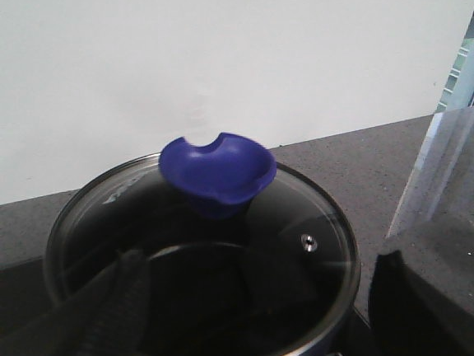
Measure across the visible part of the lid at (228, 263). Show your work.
Actual size ≈ 16.2 cm
Edge pixels: (48, 250), (358, 274)
Size in the image = sqrt((358 - 48)^2 + (274 - 250)^2) = 311 px
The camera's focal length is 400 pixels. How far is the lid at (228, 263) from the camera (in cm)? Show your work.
Depth = focal length * actual size / size in the image = 400 * 16.2 / 311 = 20.8 cm
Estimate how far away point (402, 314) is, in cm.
9.0
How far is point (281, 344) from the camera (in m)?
0.177
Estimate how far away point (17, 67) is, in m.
0.377
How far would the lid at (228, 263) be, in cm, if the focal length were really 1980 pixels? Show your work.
Depth = focal length * actual size / size in the image = 1980 * 16.2 / 311 = 103.1 cm
